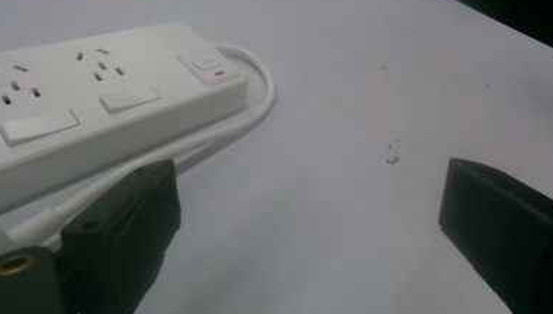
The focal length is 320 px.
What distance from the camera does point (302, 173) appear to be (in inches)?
7.95

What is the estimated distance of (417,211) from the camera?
0.202 metres

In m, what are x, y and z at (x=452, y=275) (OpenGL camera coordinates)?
(0.099, -0.067, -0.177)

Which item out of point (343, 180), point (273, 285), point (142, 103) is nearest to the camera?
point (273, 285)

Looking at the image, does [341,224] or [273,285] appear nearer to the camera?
[273,285]

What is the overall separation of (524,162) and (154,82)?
298mm

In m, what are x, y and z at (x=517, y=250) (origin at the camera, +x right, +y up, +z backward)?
(0.053, -0.021, -0.069)

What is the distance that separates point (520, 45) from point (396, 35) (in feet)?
0.722

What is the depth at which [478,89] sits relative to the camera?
330 millimetres

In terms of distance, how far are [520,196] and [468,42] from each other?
423 millimetres

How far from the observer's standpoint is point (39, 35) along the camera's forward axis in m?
0.237

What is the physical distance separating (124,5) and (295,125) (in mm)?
203

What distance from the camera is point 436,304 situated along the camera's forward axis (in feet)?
0.536

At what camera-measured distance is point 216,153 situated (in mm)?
197

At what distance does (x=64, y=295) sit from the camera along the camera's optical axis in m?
0.055

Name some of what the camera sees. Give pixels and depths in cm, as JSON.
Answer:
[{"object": "strip", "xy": [80, 103], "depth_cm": 16.8}]

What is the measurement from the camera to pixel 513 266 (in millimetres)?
70

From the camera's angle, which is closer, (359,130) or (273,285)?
(273,285)
